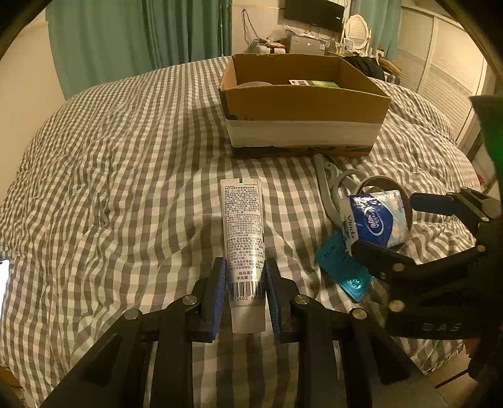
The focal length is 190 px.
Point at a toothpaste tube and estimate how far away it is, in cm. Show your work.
Position in the image: (244, 238)
Edges: (223, 256), (265, 254)
Size in the image = √((265 - 223)² + (256 - 254)²) = 42 px
True size ≈ 2.7 cm
Distance = focal length · true size / size in the image = 190 · 2.7 / 42 = 12.2 cm
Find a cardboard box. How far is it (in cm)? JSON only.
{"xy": [302, 104], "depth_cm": 18.8}
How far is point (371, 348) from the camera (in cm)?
4.5
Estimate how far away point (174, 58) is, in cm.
159.8
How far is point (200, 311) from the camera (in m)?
0.08
